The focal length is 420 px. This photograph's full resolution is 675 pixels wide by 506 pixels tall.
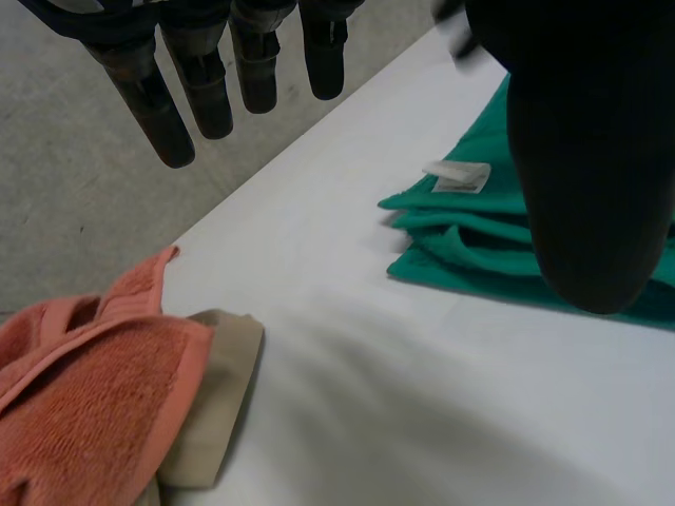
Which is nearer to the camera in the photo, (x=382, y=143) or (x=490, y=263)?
(x=490, y=263)

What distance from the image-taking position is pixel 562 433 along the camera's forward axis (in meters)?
0.167

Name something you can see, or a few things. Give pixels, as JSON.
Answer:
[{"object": "label", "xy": [456, 177]}]

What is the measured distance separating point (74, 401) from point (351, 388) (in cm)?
14.2

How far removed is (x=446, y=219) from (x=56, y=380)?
9.44 inches

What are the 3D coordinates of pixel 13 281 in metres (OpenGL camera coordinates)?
(-0.443, -0.035, -0.558)

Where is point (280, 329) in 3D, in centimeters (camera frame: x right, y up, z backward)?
(-4.5, -5.6, -31.8)

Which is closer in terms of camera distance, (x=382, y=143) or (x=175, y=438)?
(x=175, y=438)

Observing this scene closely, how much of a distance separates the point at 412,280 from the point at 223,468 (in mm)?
166

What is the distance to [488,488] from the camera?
0.541 ft

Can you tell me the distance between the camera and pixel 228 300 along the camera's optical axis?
0.396 metres

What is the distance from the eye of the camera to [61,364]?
0.220m

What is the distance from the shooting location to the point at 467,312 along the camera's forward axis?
23.8 centimetres

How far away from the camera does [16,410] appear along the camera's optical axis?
20.3 centimetres

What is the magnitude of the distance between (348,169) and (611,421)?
1.289 feet

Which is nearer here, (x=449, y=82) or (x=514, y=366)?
(x=514, y=366)

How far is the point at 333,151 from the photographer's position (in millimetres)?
589

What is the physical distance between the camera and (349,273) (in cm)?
32.9
